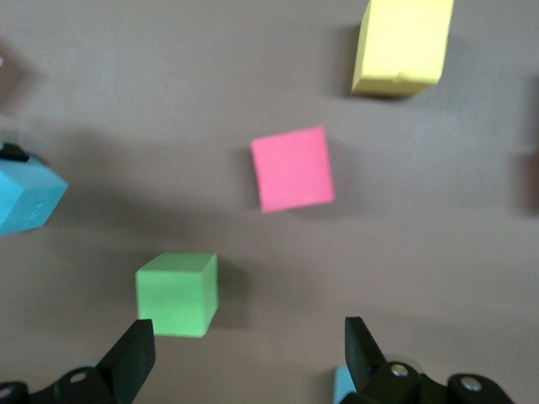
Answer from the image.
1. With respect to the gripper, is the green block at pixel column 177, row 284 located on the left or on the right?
left
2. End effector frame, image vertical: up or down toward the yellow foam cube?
up
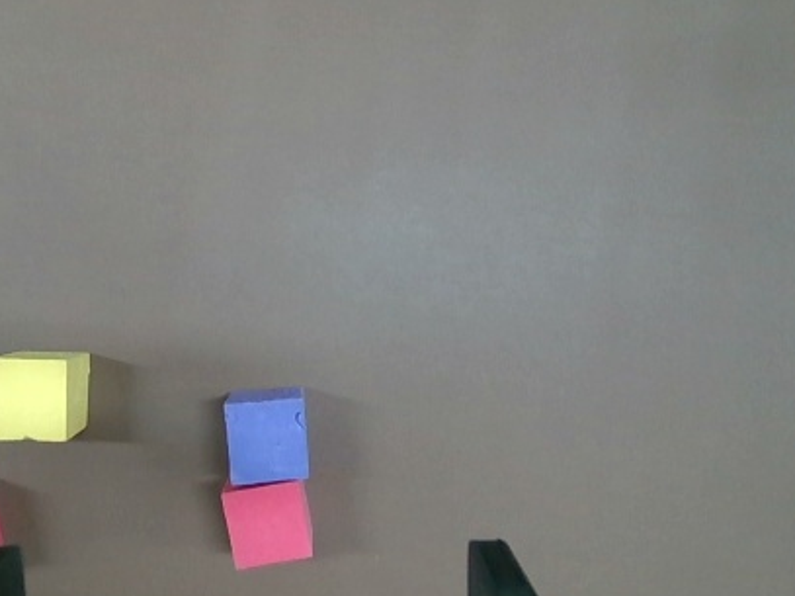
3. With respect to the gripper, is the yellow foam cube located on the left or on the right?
left
